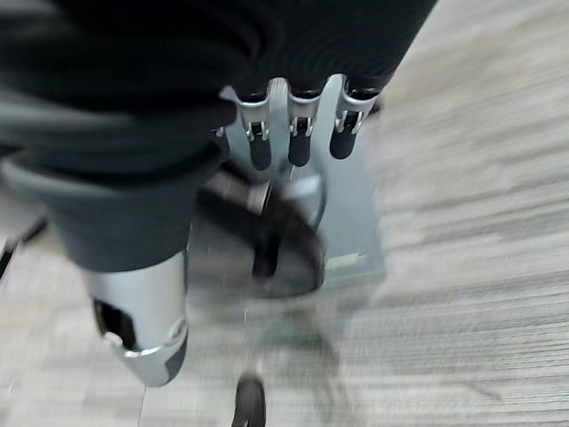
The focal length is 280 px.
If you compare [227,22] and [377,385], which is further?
[377,385]

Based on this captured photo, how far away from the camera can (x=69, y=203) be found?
0.199ft

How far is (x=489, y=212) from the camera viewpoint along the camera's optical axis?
1.822 ft

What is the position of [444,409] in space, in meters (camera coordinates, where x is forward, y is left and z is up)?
(0.448, -0.280, -0.295)

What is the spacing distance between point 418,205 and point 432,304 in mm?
214

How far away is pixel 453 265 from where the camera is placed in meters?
0.54

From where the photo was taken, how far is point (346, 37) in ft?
0.22

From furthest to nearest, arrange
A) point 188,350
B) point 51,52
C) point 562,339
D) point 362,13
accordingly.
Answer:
1. point 188,350
2. point 562,339
3. point 362,13
4. point 51,52

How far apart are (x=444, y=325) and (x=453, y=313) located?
0.088ft

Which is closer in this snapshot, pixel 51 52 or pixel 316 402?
pixel 51 52

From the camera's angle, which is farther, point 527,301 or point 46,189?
point 527,301

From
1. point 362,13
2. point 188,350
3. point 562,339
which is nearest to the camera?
point 362,13

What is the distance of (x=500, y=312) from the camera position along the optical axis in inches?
18.82

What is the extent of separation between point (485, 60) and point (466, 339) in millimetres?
710

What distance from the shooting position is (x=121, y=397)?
680 millimetres

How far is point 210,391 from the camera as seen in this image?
60.3cm

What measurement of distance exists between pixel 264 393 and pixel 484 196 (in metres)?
0.60

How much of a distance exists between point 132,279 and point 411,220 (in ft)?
1.98

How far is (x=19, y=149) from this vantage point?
5.3cm

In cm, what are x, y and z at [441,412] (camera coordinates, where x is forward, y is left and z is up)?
(44.9, -27.5, -30.0)

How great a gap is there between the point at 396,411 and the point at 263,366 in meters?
0.26

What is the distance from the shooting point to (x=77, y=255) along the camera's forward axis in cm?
9.0

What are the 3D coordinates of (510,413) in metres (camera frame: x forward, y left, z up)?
(0.417, -0.364, -0.284)
